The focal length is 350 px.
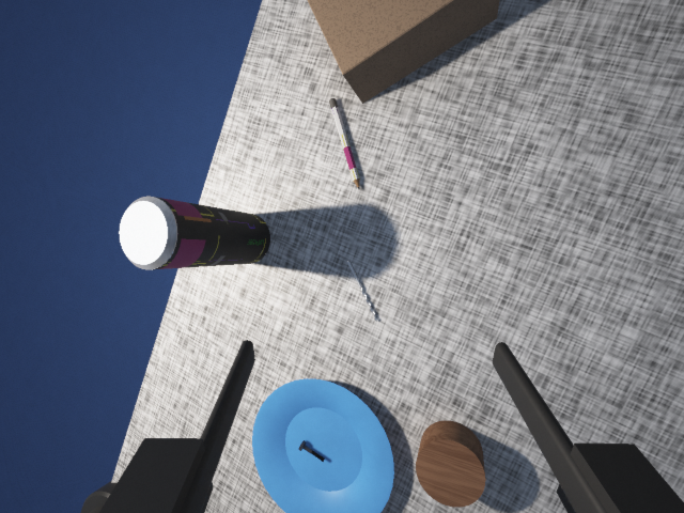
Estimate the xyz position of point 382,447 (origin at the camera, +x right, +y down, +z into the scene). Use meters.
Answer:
(0.036, 0.173, 0.318)

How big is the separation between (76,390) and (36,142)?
133.5 centimetres

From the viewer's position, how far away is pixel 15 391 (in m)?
1.981

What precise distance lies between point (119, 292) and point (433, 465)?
6.022 ft

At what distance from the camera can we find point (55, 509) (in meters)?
1.887

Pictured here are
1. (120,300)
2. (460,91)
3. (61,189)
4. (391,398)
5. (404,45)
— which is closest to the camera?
(404,45)

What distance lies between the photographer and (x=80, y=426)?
1811 millimetres

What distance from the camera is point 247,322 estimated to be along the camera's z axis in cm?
37.9

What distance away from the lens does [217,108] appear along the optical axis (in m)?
1.503

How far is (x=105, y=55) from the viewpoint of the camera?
5.621 feet

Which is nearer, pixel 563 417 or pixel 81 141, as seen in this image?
pixel 563 417

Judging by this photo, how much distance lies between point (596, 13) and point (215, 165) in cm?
36.7

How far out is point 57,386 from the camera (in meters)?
1.866

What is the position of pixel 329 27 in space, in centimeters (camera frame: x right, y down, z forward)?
(-1.0, -18.3, 28.0)

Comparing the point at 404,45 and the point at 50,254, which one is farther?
the point at 50,254

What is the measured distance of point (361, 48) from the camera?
27.2 centimetres

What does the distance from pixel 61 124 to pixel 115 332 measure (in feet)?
3.676
